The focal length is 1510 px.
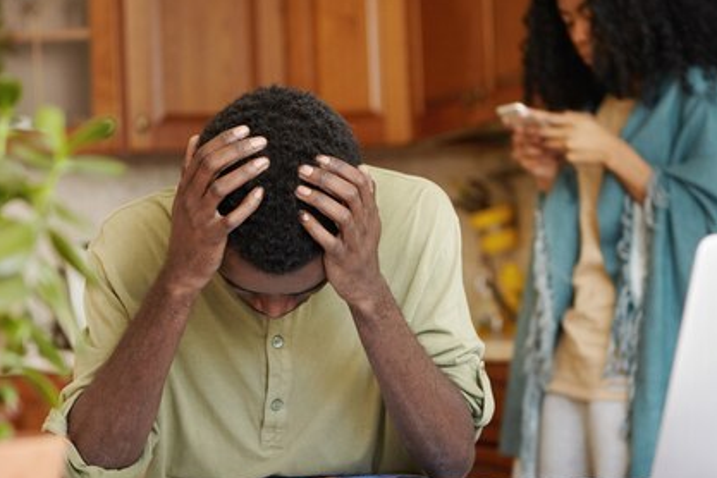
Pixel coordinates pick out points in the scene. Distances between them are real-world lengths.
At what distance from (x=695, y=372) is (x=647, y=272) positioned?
63.8 inches

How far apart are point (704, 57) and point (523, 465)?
0.81m

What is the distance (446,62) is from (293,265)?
95.7 inches

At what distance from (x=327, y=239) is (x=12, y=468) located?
2.39 feet

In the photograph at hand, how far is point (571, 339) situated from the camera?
2704 millimetres

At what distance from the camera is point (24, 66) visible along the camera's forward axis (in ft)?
13.8

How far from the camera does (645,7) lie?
8.68ft

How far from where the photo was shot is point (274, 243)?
4.95 feet

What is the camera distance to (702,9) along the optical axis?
2.63 metres

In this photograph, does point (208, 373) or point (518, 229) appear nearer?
point (208, 373)

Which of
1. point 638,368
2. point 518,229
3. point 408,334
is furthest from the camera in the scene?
point 518,229

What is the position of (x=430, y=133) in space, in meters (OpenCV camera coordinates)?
(0.19, -0.28, 3.99)

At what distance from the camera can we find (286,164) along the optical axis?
4.96ft

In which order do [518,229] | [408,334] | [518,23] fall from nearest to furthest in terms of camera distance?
[408,334]
[518,23]
[518,229]

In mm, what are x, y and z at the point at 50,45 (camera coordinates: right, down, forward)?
(-842, -529, 4179)

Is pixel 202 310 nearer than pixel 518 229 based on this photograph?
Yes

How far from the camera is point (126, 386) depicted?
1645mm

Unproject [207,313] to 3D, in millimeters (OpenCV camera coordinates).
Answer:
(-179, 89, 1793)

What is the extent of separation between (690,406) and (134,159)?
3.57 metres

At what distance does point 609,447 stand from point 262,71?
1.89 metres

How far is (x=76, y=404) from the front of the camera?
169 centimetres

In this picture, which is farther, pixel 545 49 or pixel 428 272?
pixel 545 49

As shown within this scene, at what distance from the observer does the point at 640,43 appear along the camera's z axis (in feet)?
8.71
